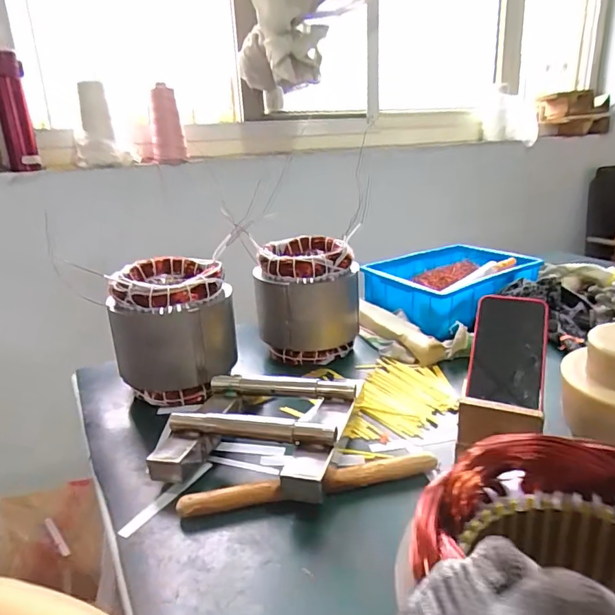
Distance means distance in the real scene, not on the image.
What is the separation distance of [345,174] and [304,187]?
0.372ft

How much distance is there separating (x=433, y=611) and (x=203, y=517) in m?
0.33

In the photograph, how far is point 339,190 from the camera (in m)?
1.32

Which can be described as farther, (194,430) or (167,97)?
(167,97)

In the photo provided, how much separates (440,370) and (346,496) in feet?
0.93

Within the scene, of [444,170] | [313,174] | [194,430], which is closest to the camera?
[194,430]

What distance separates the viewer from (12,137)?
94.0 centimetres

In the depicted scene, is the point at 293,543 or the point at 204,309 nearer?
the point at 293,543

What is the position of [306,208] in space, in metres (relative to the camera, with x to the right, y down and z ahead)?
(-0.002, -0.277, 1.353)

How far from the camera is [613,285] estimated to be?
87.1 cm

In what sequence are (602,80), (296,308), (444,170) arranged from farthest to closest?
(602,80) > (444,170) > (296,308)

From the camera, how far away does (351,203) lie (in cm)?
137.1

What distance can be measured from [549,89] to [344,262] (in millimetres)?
1923

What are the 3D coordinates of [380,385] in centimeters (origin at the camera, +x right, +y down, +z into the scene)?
(9.7, 10.4, 64.4)

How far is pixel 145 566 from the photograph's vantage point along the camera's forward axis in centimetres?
40.0

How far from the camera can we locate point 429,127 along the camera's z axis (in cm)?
146.0

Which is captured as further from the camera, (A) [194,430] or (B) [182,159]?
(B) [182,159]

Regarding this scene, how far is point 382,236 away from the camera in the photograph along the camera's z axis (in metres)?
1.75

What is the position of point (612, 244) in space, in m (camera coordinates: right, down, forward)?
(1.072, -0.222, 1.687)

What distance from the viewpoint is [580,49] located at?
184.6 cm

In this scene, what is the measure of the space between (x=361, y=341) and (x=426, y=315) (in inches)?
4.50

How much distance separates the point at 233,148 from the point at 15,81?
46.2 cm

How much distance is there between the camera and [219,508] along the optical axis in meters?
0.44
